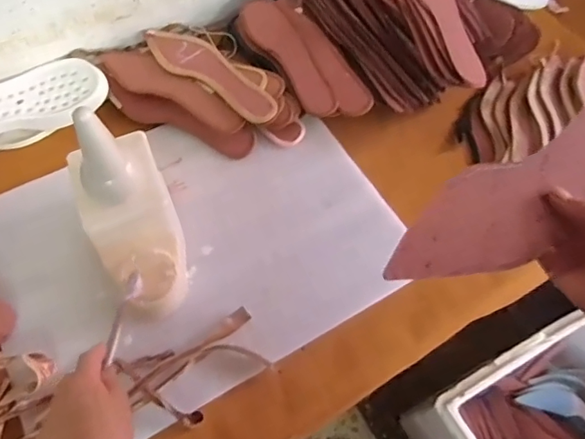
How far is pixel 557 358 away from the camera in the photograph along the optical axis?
3.820 ft

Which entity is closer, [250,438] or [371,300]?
[250,438]

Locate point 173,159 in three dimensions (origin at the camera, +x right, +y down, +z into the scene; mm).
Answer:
(-174, -87, 682)

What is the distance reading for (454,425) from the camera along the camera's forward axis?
3.185 ft

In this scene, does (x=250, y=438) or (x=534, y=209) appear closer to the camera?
(x=534, y=209)

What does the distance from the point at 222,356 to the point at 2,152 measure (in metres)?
0.44

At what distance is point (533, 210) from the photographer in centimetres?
41.6

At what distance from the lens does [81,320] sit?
0.59 m

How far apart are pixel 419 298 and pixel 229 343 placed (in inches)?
9.41

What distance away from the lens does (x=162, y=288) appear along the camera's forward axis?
0.56m

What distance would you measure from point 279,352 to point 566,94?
57.2cm

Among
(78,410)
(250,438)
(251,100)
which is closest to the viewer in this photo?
(78,410)

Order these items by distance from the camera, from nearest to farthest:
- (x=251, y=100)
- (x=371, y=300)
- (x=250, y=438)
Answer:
1. (x=250, y=438)
2. (x=371, y=300)
3. (x=251, y=100)

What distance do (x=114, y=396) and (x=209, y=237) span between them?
0.25 m

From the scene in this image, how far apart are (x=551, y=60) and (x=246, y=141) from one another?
501 millimetres

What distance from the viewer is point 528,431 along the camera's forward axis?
45.64 inches

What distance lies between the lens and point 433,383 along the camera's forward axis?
1.22 m

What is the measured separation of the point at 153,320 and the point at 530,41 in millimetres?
698

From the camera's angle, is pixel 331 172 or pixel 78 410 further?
pixel 331 172

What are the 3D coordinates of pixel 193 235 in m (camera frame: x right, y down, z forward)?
(-0.133, 0.019, 0.635)

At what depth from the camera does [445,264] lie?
0.39 metres

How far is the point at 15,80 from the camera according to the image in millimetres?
664

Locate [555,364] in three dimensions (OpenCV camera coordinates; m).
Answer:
(0.556, 0.303, 1.169)
